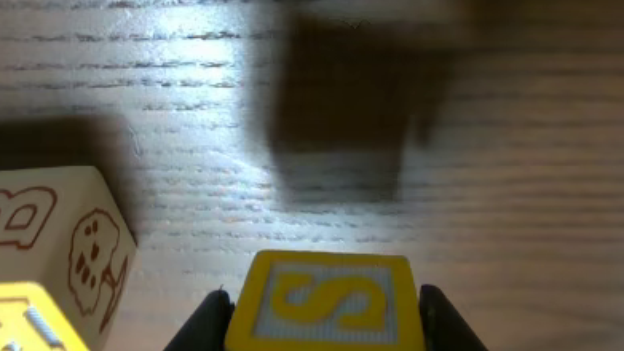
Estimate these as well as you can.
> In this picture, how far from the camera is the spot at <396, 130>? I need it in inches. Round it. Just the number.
4
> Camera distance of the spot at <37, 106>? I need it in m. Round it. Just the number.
0.10
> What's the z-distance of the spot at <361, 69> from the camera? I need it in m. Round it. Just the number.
0.09
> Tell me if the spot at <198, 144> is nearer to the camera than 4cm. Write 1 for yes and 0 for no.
0
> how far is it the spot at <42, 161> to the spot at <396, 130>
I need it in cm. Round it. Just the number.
8
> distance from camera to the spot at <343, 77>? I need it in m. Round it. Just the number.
0.09
